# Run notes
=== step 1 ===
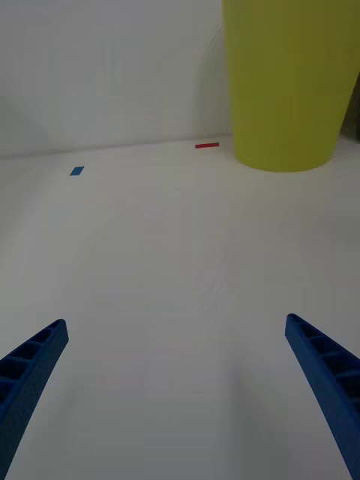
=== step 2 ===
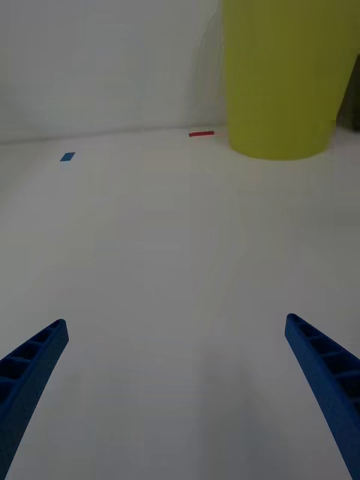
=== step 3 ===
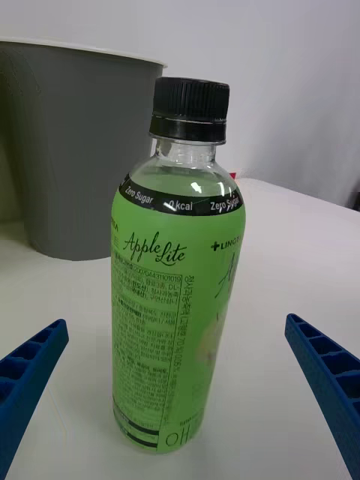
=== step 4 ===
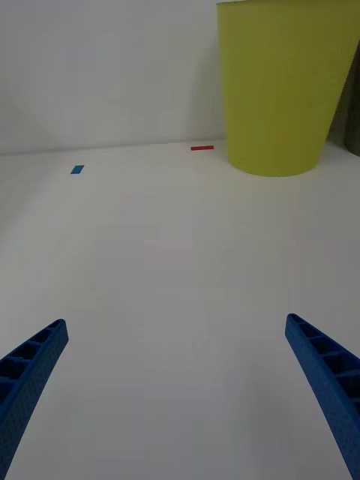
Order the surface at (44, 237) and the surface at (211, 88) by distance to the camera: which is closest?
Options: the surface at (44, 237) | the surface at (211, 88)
the surface at (44, 237)
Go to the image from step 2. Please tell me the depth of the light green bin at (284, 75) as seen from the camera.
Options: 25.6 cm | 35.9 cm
35.9 cm
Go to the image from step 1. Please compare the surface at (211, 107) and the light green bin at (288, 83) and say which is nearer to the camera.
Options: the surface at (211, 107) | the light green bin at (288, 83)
the light green bin at (288, 83)
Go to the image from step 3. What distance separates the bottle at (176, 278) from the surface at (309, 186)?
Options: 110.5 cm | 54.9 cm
110.5 cm
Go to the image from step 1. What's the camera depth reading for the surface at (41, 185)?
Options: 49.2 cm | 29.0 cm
49.2 cm
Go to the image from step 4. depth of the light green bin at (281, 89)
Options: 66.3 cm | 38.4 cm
38.4 cm
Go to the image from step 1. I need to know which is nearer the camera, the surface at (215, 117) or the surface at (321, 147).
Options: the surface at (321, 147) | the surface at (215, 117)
the surface at (321, 147)
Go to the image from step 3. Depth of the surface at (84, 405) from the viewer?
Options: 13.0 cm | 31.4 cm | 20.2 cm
20.2 cm
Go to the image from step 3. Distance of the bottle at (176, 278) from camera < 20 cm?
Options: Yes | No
Yes
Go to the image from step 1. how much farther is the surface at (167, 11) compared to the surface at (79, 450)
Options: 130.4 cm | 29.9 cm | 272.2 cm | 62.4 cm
29.9 cm
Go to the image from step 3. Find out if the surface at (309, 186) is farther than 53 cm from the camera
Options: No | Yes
Yes
